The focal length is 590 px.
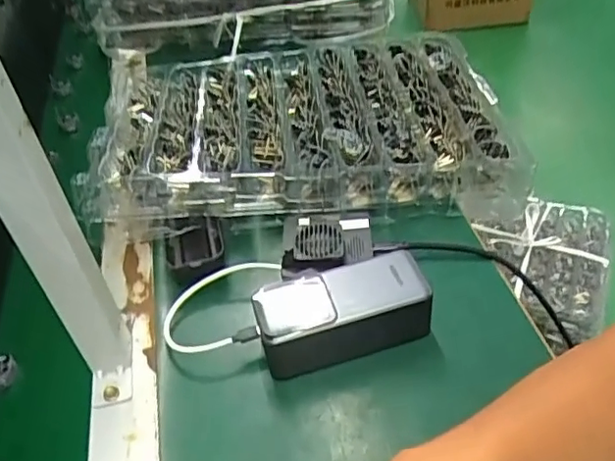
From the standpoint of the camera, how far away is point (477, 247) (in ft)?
1.68

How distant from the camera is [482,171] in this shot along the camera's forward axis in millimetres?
544

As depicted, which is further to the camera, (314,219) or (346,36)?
(346,36)

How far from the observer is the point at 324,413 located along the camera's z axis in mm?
423

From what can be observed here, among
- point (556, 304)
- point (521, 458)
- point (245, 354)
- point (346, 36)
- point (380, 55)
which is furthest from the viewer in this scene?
point (556, 304)

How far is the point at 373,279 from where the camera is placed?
0.44 metres

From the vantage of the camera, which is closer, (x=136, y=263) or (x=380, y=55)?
(x=136, y=263)

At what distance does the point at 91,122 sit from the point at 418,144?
0.39 meters

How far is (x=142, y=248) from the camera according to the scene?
0.55 meters

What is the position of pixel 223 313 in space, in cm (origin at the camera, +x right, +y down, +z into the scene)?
(-7.2, 7.1, 50.6)

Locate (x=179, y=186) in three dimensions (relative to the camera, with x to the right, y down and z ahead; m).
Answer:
(-0.113, -0.038, 0.519)

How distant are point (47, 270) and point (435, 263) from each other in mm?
307

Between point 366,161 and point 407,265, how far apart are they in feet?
0.44

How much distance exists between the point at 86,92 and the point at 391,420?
564mm

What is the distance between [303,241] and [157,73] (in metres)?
0.32

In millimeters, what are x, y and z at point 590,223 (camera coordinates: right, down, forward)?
(541, -14, 1126)

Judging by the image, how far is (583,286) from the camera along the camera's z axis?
1033 millimetres

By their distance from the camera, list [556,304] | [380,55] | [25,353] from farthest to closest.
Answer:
[556,304] > [380,55] > [25,353]

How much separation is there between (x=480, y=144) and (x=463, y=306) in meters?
0.16

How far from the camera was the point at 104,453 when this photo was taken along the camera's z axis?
0.41m

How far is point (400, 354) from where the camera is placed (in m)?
0.45

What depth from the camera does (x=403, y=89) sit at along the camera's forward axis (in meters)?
0.65

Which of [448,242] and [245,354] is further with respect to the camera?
[448,242]
